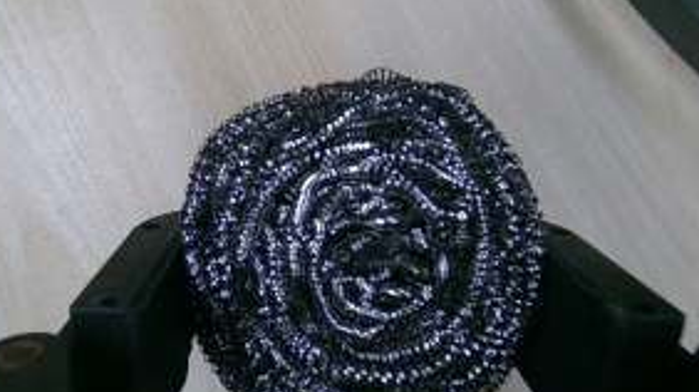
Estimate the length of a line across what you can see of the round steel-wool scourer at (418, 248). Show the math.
True span ~ 4.5 cm
Edge pixels: (196, 293), (539, 224)
Span in the image = sqrt((539 - 196)**2 + (293 - 224)**2) = 350 px
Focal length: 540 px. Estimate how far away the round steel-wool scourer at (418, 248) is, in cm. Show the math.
Depth = focal length * true span / span in the image = 540 * 4.5 / 350 = 6.9 cm
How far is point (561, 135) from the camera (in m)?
0.140
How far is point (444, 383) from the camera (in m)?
0.066
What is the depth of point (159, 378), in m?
0.073
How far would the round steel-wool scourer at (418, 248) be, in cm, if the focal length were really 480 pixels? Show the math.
Depth = focal length * true span / span in the image = 480 * 4.5 / 350 = 6.2 cm
